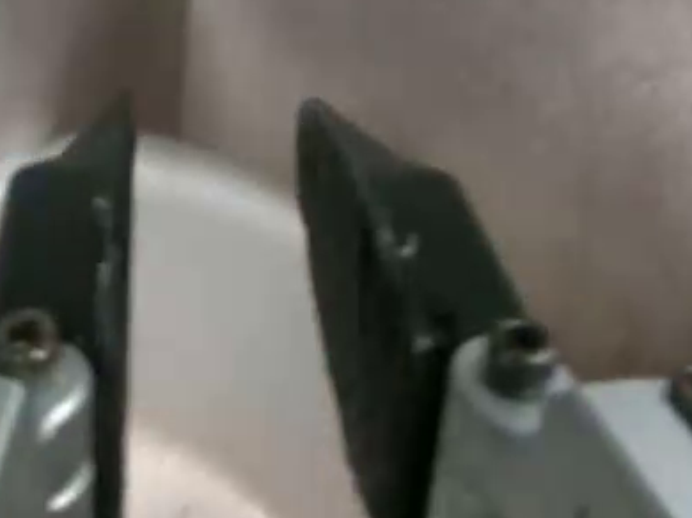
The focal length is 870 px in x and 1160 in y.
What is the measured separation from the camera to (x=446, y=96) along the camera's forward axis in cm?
32.6

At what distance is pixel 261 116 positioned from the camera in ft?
1.138

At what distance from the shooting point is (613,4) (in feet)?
0.996

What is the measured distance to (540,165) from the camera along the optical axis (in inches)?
12.62

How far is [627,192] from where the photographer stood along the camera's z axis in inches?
12.31

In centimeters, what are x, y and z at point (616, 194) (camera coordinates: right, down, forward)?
(8.7, -1.7, 31.4)

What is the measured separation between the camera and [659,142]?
30.6cm

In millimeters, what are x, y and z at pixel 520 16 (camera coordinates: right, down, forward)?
(58, -63, 313)

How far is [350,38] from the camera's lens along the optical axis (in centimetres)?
33.0

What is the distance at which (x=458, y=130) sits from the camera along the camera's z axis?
0.327 meters

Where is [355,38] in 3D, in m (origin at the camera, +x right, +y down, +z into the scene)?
(0.003, -0.063, 0.330)

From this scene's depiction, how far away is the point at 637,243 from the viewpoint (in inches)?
12.38
